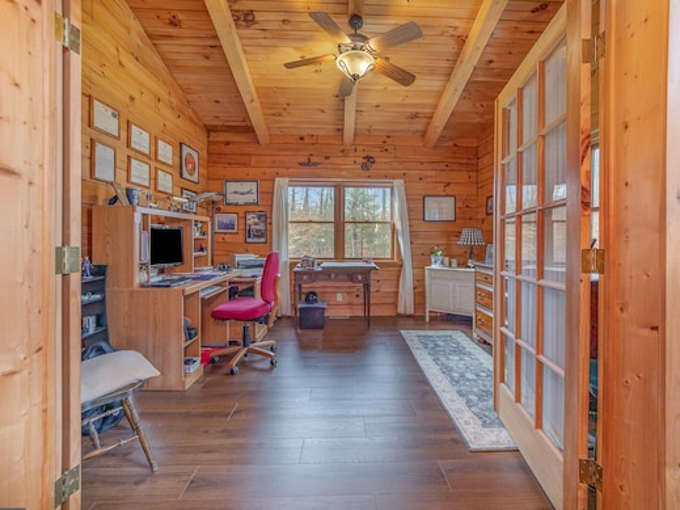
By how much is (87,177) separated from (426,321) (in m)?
4.05

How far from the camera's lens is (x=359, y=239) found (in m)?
5.37

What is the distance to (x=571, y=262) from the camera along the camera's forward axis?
1230mm

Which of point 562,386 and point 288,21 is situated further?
point 288,21

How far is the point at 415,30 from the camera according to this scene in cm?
262

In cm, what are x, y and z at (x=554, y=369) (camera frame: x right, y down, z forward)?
(90, 48, 140)

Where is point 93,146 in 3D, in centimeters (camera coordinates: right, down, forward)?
(-182, -81, 264)

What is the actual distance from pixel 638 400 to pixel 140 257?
2992 millimetres

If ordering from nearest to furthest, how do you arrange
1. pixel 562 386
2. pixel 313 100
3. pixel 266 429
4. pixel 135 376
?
pixel 562 386
pixel 135 376
pixel 266 429
pixel 313 100

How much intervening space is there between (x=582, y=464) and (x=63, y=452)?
1.78 meters

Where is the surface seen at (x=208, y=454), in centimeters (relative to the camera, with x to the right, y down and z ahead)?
(-68, 104, 182)

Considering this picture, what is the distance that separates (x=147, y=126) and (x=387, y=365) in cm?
323

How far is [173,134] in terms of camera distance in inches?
158

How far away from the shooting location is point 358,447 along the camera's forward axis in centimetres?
183

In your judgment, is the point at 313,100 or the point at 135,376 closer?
the point at 135,376

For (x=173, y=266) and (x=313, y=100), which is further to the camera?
(x=313, y=100)

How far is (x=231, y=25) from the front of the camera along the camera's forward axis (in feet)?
10.6

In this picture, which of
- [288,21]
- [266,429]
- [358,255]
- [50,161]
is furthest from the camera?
[358,255]

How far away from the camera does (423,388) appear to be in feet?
8.40

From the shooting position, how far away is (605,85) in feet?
3.62

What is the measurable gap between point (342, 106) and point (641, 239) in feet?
13.6

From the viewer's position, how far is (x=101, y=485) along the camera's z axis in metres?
1.61

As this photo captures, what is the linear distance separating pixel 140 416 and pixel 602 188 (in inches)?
107
